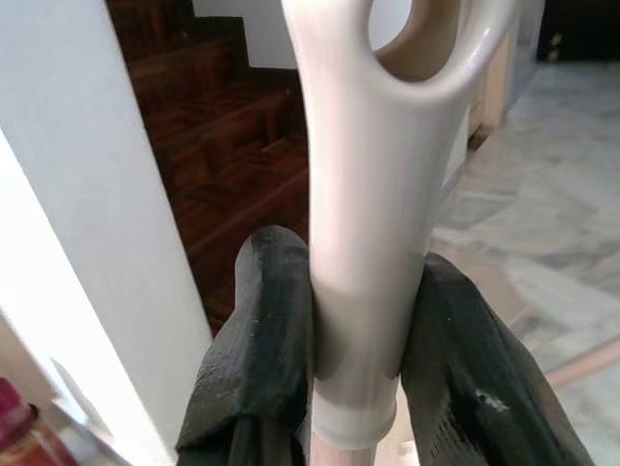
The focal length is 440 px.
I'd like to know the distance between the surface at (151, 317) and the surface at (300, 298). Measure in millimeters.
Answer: Looks like 594 mm.
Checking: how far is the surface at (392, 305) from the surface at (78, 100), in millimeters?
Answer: Around 492 mm, point to point.
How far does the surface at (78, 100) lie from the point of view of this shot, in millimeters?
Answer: The camera is 464 mm from the surface at (78, 100).
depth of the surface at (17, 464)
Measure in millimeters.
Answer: Roughly 800 mm.
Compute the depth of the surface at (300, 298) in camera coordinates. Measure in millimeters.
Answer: I'd estimate 73 mm.
